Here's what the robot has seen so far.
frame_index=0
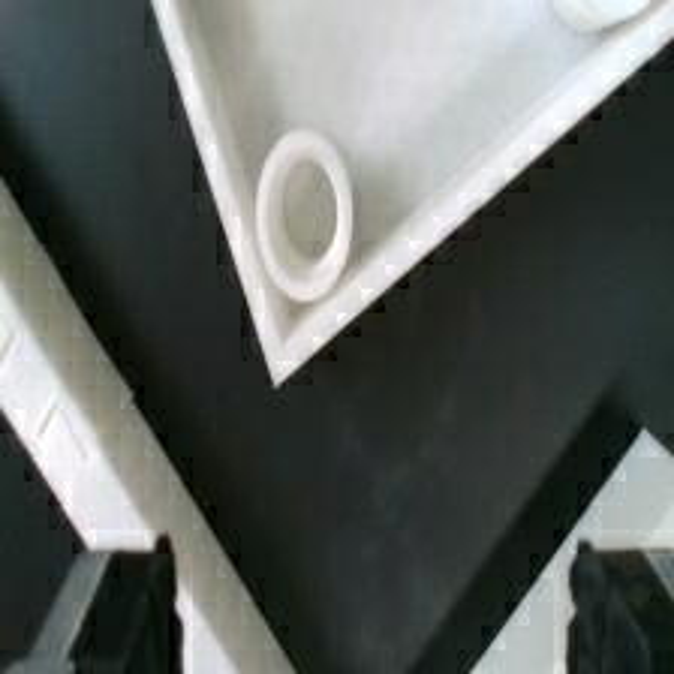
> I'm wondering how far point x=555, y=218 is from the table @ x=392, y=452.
8.2 cm
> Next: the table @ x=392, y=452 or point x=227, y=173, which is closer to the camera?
point x=227, y=173
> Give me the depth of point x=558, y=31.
17.8 cm
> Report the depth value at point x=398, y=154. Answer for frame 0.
18.4 cm
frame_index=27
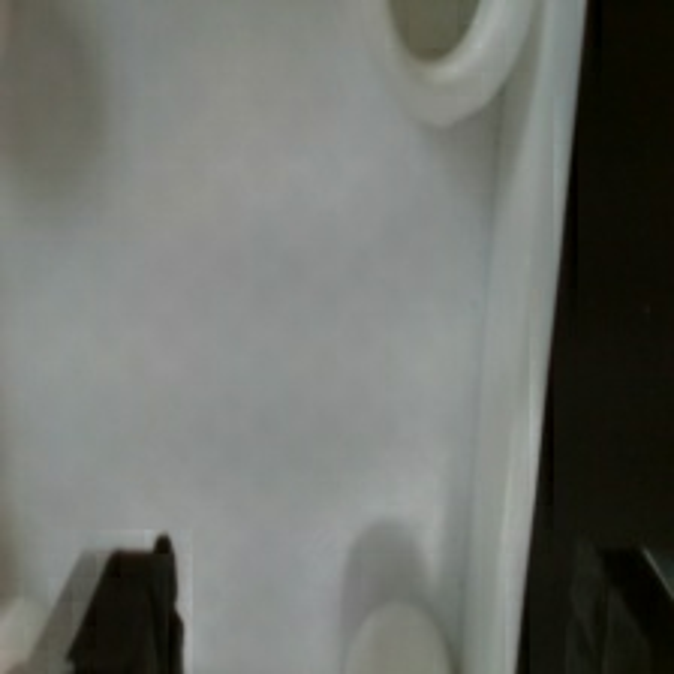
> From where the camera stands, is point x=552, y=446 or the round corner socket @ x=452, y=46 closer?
the round corner socket @ x=452, y=46
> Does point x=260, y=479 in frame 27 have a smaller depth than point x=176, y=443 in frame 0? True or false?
true
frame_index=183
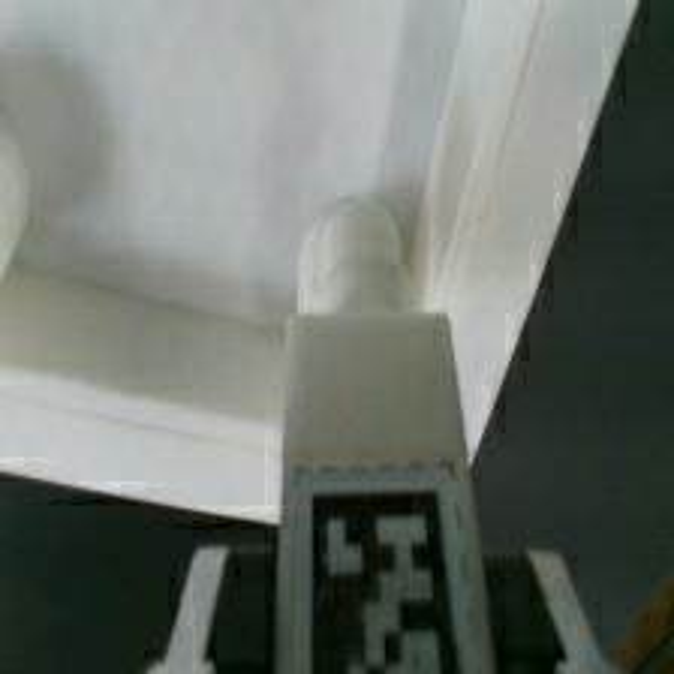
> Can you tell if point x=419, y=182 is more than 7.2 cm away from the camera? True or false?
true
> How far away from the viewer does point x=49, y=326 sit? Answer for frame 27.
13.4 cm
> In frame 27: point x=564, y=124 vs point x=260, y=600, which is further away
point x=260, y=600
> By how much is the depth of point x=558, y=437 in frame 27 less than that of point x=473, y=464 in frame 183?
6.0 cm
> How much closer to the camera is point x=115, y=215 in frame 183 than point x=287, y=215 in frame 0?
3.7 cm
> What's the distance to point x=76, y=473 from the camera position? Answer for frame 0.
17.3 cm
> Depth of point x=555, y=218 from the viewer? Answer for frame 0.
18.4 cm
